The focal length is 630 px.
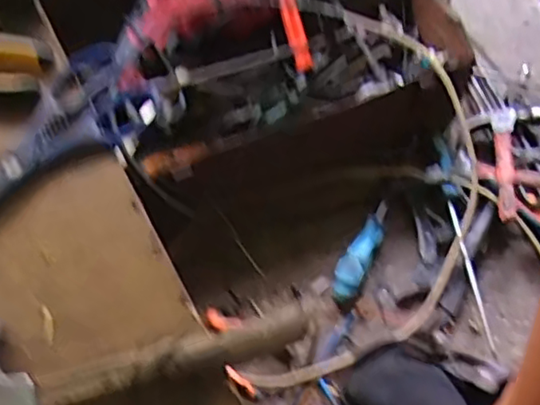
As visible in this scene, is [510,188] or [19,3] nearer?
[19,3]

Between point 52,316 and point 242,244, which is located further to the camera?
point 242,244

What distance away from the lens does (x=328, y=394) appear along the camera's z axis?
27.21 inches

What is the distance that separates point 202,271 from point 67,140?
31.5 centimetres

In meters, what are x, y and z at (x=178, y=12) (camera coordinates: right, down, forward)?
(-0.110, -0.228, 0.758)

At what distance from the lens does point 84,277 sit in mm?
413

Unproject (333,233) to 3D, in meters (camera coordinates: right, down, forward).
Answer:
(0.078, 0.039, 0.784)

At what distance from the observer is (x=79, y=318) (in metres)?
0.401

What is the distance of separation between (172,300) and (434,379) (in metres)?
0.371

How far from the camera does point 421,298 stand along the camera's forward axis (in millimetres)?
738

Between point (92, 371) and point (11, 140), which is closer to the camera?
point (92, 371)

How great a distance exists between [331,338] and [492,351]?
188 mm

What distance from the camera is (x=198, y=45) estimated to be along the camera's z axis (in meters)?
0.785

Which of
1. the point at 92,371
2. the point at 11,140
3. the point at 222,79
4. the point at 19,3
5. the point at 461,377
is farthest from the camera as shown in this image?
the point at 222,79

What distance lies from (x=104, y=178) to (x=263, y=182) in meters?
0.321

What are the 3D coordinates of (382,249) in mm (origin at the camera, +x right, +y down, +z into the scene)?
(138, 57, 774)

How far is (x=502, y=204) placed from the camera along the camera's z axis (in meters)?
0.764

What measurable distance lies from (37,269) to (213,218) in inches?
12.67

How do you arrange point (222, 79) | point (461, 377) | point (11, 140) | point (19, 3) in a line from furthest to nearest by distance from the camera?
point (222, 79), point (461, 377), point (19, 3), point (11, 140)

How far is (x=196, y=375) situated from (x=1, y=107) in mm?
250

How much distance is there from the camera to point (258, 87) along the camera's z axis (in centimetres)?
78.5

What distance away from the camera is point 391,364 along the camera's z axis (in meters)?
0.667

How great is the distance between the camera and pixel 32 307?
40.1cm
